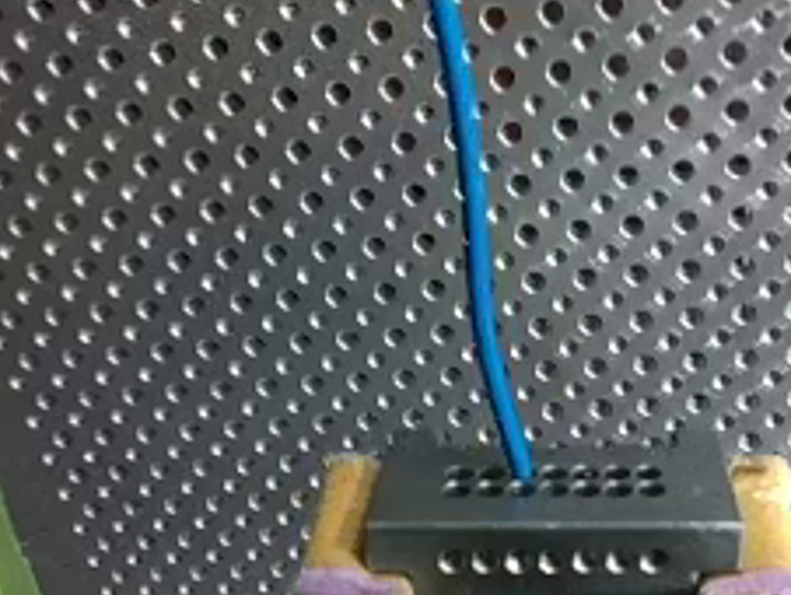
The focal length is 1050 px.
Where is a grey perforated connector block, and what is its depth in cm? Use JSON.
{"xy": [596, 537], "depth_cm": 10.9}
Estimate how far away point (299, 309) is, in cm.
42.4
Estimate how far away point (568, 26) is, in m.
0.359
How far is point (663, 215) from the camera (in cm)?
38.9
